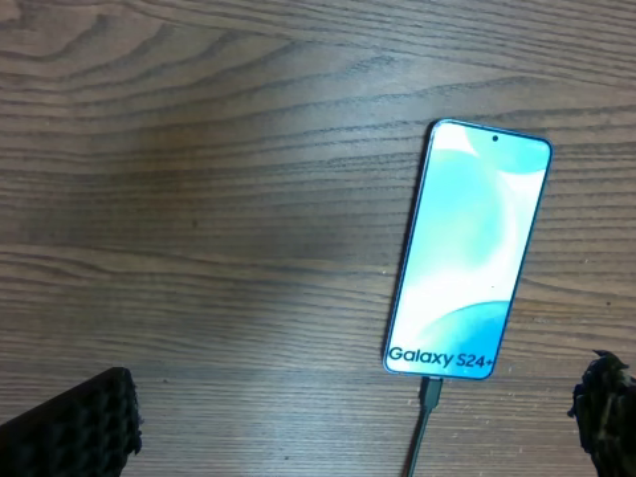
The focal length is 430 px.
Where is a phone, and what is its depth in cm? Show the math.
Location: (485, 163)
Opposite edges: (441, 377), (493, 129)
Span in the image = √((493 − 441)² + (377 − 129)²) = 253 px
Real span ≈ 15.6 cm
Distance = focal length × real span ÷ span in the image = 430 × 15.6 ÷ 253 = 26.5 cm
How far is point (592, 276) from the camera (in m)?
0.285
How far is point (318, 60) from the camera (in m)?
0.230
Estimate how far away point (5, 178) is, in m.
0.224
